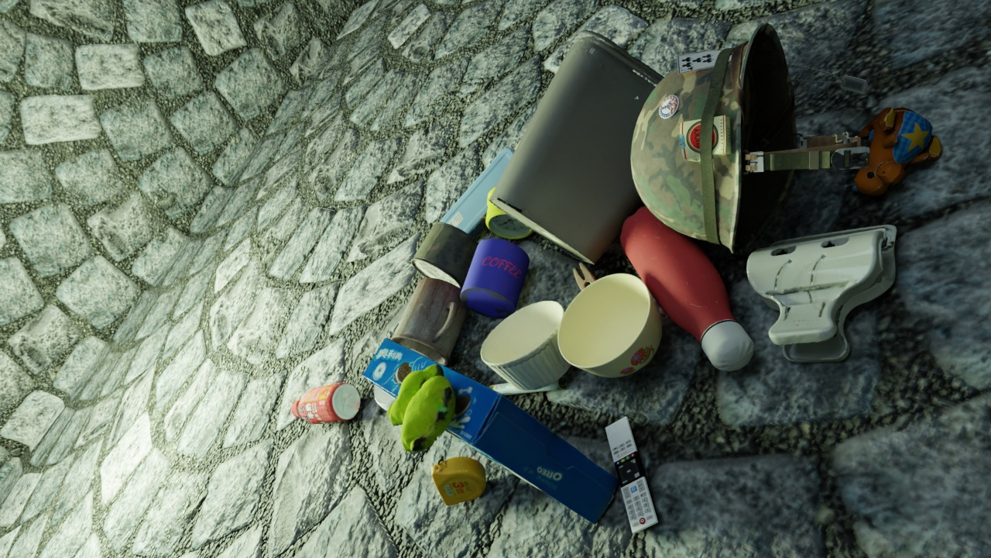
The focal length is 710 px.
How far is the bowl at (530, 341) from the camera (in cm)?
86.3
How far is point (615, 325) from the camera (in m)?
0.748
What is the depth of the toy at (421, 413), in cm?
65.3
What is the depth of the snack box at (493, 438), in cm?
75.9
